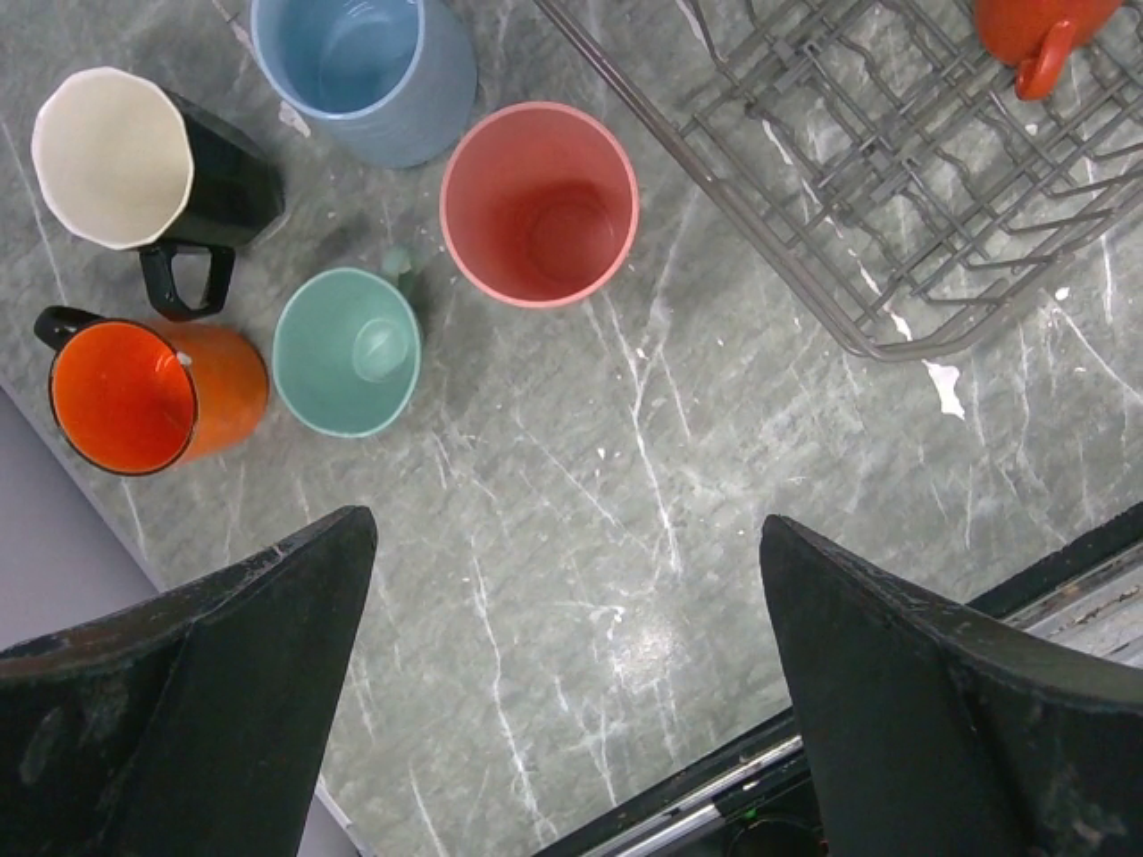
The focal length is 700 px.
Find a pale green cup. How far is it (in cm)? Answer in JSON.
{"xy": [347, 338], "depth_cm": 44.1}
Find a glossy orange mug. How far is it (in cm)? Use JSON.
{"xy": [152, 397], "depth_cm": 45.4}
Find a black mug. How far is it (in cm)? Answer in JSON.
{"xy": [145, 174], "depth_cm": 38.2}
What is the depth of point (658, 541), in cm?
45.2
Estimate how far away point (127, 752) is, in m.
0.07
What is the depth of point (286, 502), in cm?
47.5
